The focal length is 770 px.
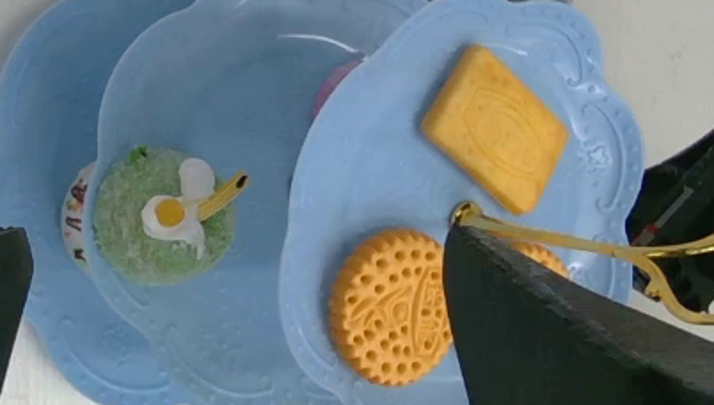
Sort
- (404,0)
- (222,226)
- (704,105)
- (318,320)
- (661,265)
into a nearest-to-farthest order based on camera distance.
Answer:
(318,320)
(222,226)
(404,0)
(661,265)
(704,105)

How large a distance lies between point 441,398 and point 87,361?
8.09 inches

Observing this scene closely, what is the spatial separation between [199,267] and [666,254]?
0.247 m

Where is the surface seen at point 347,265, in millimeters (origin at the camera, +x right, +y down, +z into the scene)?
(-4, 19, 240)

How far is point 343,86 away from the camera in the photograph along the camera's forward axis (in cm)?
22.2

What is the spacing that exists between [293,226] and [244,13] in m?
0.134

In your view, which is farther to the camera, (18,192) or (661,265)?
(661,265)

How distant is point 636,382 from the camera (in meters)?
0.085

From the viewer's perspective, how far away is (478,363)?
13.5cm

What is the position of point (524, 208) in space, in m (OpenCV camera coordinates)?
(0.056, 0.002, 0.275)

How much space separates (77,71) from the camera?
37.3 cm

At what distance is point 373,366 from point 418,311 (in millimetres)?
22

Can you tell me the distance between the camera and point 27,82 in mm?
353

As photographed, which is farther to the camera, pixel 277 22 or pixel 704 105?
pixel 704 105

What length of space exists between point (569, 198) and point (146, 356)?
0.237m

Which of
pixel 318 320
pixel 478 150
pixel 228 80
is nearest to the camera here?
pixel 318 320

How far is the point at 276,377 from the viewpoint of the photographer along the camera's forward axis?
33.9cm

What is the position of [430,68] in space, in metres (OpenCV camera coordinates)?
(0.023, -0.043, 0.249)

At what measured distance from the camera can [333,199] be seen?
9.25 inches

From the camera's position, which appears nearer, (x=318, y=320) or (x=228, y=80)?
(x=318, y=320)

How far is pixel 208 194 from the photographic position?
290mm

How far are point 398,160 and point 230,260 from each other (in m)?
0.110

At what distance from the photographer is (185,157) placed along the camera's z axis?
299mm
